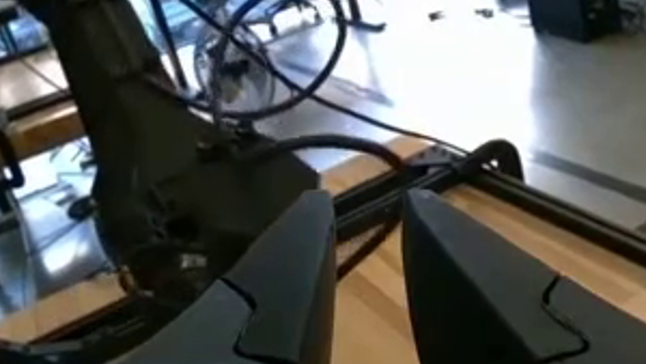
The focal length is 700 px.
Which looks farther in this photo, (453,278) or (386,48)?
(386,48)

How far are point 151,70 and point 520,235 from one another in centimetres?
41.7

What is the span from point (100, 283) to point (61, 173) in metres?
2.673

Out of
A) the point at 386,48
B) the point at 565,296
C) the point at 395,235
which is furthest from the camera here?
the point at 386,48

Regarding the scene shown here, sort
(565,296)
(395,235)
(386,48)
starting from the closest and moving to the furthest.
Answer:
(565,296)
(395,235)
(386,48)

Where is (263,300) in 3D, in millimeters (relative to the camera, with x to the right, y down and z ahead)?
(-6, 12, 72)

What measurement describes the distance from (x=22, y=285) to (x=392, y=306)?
214.6 cm

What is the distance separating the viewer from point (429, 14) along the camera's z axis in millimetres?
4688

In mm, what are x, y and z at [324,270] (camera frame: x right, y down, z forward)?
(0, 10, 86)

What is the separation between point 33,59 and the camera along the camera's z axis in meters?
2.190

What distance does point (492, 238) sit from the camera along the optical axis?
87 millimetres

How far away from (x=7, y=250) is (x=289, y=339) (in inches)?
116.98

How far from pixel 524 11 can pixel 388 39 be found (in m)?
0.847

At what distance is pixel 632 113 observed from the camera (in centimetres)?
271.2

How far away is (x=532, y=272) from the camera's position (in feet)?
0.256

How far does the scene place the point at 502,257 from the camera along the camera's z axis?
0.268ft

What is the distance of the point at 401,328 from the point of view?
0.645 metres

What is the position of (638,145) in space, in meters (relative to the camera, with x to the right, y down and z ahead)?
(1.114, -0.132, 2.489)

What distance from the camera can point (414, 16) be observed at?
4739 millimetres

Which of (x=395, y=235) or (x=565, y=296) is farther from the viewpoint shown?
(x=395, y=235)

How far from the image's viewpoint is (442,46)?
4026mm

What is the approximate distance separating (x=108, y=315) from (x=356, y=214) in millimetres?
290
